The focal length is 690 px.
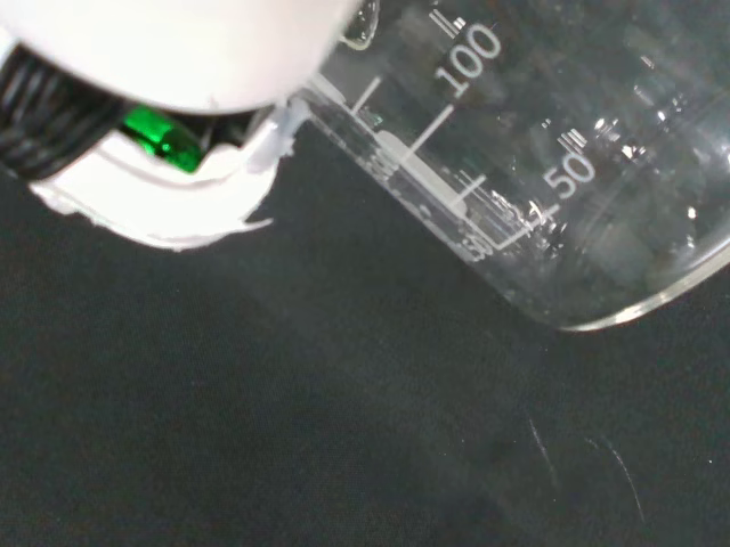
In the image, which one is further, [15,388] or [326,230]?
[326,230]

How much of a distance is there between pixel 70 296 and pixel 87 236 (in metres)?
0.019

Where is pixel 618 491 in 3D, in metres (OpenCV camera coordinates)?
(0.094, 0.082, 0.264)

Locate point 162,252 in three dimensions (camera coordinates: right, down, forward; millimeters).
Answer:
(-64, -7, 219)

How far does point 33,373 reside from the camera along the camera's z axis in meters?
0.198

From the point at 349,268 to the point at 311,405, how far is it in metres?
0.049

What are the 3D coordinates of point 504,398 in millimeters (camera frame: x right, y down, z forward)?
(50, 45, 254)

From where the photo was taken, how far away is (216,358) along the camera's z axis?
0.218 meters

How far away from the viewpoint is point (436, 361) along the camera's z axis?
24.7cm

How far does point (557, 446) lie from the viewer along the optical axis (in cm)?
25.8

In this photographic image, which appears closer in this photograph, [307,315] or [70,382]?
[70,382]

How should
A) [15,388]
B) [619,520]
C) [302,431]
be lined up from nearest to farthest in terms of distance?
[15,388], [302,431], [619,520]

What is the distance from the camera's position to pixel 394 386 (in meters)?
0.239

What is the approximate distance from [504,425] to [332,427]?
66 mm

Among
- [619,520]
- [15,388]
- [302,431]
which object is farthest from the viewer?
[619,520]

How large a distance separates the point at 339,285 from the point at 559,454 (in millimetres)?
103

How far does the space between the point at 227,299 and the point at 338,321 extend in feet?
0.125

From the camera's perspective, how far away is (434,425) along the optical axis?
0.792 ft

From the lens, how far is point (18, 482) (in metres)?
0.191

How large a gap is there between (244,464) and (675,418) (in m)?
0.174

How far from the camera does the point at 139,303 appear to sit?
0.213 m

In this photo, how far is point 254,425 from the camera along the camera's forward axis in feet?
0.716
